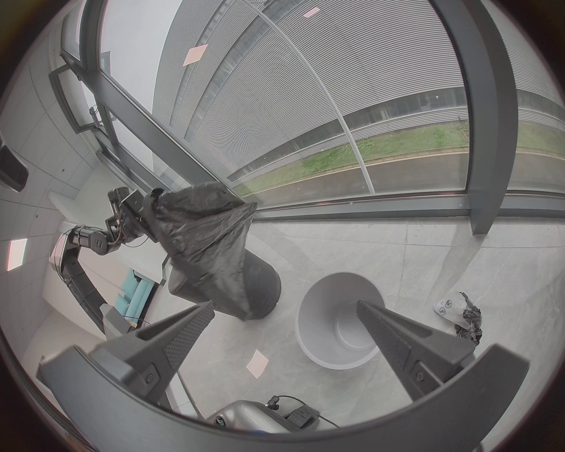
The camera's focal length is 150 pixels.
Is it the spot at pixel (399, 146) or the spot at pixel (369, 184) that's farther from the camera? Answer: The spot at pixel (369, 184).
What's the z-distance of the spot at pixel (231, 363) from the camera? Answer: 62.0 cm.
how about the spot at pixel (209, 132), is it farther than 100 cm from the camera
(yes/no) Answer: No.
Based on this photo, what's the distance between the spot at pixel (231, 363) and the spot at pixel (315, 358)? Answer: 65.8 cm.
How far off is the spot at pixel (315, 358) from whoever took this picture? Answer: 26.5 cm.
